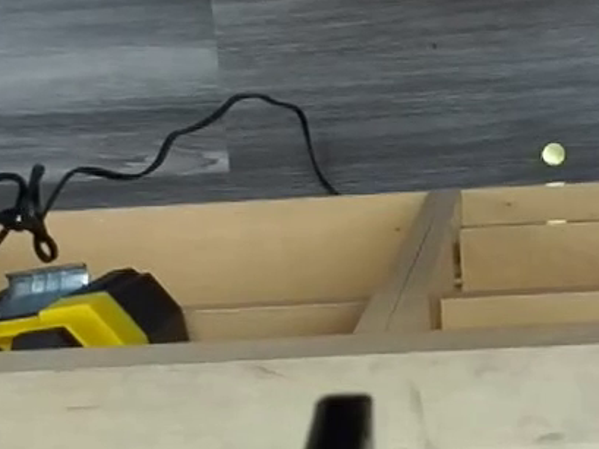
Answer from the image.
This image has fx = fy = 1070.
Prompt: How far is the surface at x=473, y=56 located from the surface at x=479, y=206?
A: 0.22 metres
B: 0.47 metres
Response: A

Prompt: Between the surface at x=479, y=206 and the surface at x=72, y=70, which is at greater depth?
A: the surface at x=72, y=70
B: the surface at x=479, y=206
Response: A

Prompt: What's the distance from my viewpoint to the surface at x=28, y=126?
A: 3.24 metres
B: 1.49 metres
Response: B

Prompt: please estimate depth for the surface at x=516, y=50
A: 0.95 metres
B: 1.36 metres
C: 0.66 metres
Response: B

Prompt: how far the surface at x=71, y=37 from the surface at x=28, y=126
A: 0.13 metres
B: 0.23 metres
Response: A

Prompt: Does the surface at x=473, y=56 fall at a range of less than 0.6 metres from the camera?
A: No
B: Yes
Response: A

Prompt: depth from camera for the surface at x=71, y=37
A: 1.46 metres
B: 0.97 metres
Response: A

